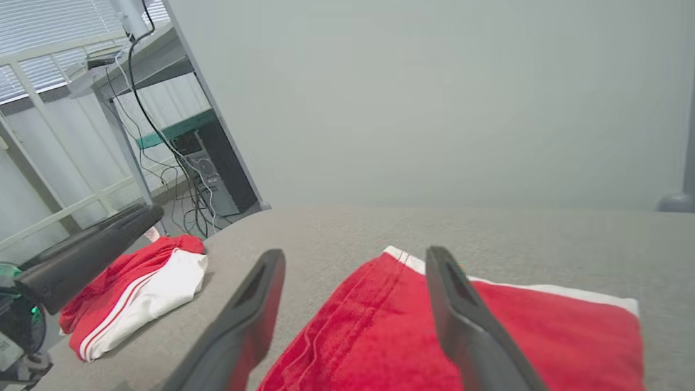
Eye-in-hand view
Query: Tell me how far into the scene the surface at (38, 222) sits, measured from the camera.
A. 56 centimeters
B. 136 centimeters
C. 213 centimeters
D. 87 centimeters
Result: C
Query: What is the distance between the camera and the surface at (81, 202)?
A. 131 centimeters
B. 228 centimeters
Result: B
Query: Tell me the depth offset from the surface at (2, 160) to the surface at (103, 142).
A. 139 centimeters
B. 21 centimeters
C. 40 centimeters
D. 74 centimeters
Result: C
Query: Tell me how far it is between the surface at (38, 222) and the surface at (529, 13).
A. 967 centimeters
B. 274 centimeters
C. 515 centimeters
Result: B
